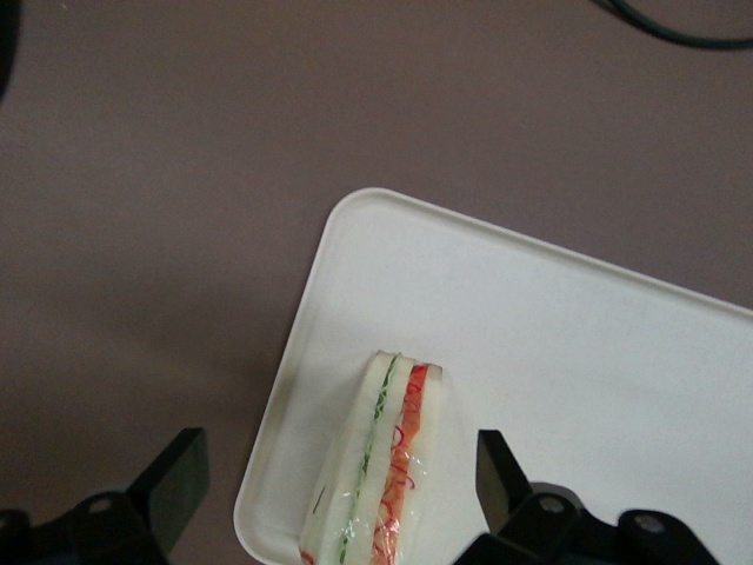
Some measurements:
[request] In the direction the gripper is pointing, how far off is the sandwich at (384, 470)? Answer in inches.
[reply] The sandwich at (384, 470) lies ahead of the gripper tips, along the gripper axis, by 3.2 in.
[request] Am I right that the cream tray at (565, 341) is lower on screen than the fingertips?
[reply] No.
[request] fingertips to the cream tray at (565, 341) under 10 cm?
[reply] No.
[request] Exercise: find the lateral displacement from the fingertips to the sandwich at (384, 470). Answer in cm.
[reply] To be in line with the sandwich at (384, 470), the fingertips should slide 1.5 cm right.
